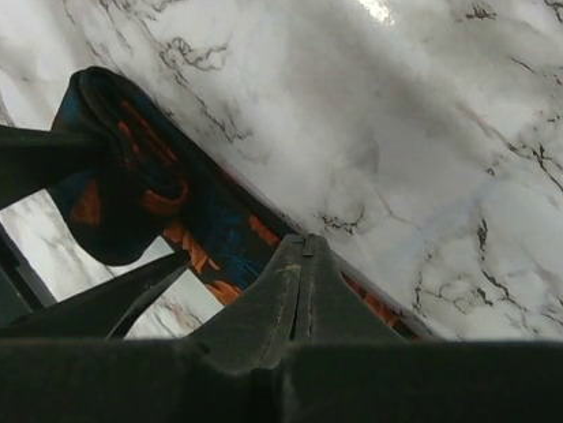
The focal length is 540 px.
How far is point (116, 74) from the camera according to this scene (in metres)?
0.233

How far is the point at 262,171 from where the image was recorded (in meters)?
0.202

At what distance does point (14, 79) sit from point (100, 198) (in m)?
0.113

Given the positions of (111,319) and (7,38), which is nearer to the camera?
(111,319)

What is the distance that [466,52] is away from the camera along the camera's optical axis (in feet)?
0.465

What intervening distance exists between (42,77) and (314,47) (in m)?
0.160

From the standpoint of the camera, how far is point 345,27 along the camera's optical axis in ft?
0.529

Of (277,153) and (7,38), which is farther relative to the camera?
(7,38)

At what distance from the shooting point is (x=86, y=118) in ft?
0.706

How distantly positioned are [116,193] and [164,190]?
19mm

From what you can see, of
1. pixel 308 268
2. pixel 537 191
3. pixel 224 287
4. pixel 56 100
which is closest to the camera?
pixel 308 268

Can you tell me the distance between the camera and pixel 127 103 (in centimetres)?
22.5

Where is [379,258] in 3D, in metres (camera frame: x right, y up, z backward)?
(0.034, -0.016, -0.184)

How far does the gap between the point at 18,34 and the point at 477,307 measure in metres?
0.246

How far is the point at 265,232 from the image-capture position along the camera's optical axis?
200mm

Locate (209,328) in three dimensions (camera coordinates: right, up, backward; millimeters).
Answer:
(-11, -18, -88)

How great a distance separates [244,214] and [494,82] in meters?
0.103

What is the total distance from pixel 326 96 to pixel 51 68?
0.155 meters

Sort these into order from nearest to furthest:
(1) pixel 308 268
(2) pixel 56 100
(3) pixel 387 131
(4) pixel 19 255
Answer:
(1) pixel 308 268 < (3) pixel 387 131 < (2) pixel 56 100 < (4) pixel 19 255

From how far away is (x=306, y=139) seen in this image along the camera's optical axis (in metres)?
0.185

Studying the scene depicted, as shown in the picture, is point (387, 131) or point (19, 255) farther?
point (19, 255)

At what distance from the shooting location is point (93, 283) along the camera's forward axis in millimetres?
306

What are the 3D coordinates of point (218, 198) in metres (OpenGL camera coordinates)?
(-0.024, 0.005, -0.209)
